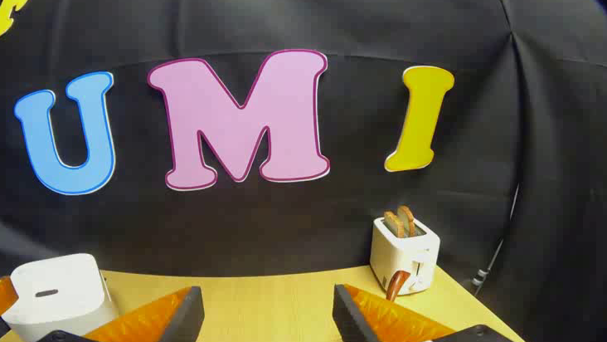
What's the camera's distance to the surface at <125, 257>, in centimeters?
The surface at <125, 257> appears at a camera distance of 58.1 cm.
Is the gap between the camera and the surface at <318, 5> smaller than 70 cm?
Yes.
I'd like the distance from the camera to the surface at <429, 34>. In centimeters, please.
The depth of the surface at <429, 34> is 52.7 cm.
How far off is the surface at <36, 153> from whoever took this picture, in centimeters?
The surface at <36, 153> appears at a camera distance of 38.3 cm.
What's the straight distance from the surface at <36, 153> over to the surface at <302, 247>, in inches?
The surface at <302, 247> lies at a distance from the surface at <36, 153> of about 28.7 in.
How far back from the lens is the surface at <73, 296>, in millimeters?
Seen from the camera, the surface at <73, 296> lies at a depth of 272 mm.
